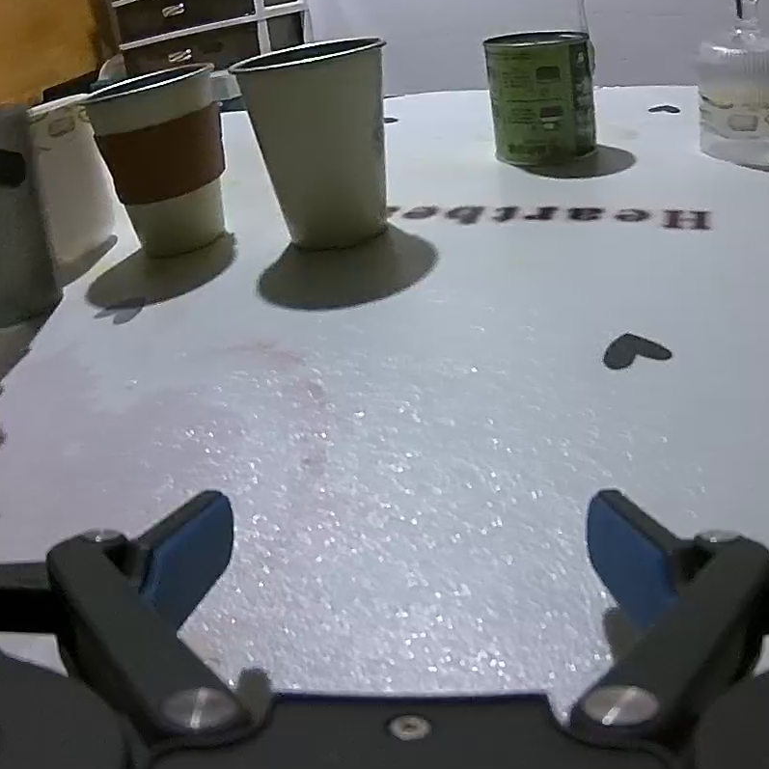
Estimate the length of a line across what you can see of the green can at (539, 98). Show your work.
Actual size ≈ 6.9 cm
Endpoints: (490, 104), (594, 93)
Size in pixels = √((594 - 490)² + (104 - 93)²) = 105 px
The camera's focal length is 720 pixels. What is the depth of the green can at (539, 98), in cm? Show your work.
Distance from the camera = focal length × actual size / size in pixels = 720 × 6.9 / 105 = 47.3 cm
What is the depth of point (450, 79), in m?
1.318
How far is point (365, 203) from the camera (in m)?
0.370
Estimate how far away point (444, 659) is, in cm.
14.8
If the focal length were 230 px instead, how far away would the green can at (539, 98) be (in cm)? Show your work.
Distance from the camera = focal length × actual size / size in pixels = 230 × 6.9 / 105 = 15.1 cm
